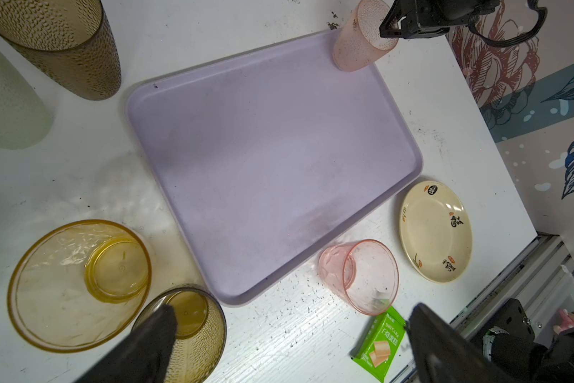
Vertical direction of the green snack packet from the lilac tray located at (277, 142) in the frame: down
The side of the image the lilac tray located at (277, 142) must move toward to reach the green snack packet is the right.
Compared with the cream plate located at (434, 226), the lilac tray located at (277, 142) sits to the left in the photo.
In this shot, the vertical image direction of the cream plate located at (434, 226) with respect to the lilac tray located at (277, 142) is down.
